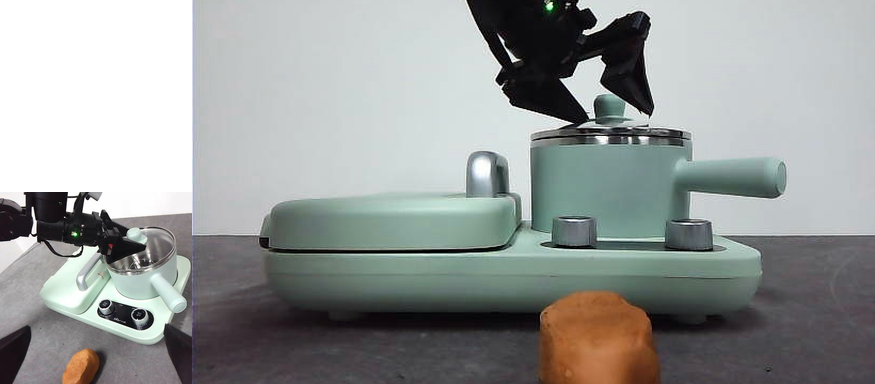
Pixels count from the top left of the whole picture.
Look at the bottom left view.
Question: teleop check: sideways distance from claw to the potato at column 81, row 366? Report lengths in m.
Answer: left by 0.032

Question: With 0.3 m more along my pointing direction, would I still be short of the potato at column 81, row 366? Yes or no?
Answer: no

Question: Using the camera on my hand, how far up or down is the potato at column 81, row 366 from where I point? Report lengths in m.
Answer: down by 0.207

